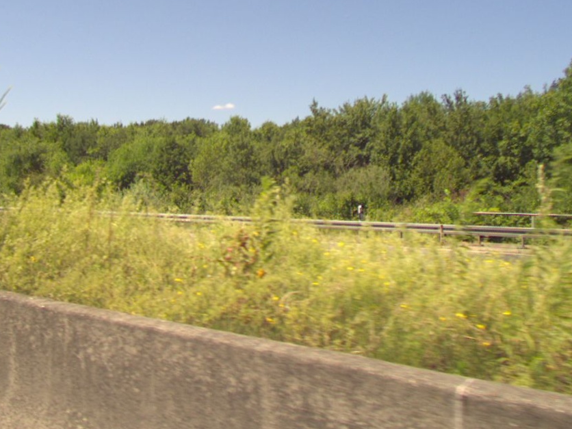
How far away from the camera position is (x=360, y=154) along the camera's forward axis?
46455mm

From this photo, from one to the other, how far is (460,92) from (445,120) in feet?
9.40

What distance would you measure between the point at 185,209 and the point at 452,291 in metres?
31.9

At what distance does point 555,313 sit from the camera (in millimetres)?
3089

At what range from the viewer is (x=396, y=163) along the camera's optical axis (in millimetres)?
46554

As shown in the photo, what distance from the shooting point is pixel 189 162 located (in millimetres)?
59729

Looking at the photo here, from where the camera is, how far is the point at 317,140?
48.0 metres

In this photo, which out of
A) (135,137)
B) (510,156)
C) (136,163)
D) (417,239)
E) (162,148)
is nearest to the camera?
(417,239)

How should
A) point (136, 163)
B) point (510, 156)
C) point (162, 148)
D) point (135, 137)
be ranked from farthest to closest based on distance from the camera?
point (135, 137) → point (136, 163) → point (162, 148) → point (510, 156)

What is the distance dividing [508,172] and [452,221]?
25592 mm

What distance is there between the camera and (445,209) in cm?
2524

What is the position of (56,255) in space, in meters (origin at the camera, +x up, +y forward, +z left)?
(-0.52, 8.50, 2.96)

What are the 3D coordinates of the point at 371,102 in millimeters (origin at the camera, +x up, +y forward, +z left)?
(7671, 49072, -5844)

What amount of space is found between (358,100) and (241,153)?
9330mm

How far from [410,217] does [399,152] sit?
4202 centimetres

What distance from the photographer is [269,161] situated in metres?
50.4

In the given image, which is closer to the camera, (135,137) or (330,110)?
(330,110)

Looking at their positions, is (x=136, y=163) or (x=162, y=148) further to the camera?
(x=136, y=163)

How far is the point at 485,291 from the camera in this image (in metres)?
3.11

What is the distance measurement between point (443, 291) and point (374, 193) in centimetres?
2656

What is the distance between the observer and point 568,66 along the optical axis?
41175 millimetres

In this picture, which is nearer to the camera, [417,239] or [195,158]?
[417,239]

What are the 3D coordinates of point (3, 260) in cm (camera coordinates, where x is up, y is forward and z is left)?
(-63, 899, 388)
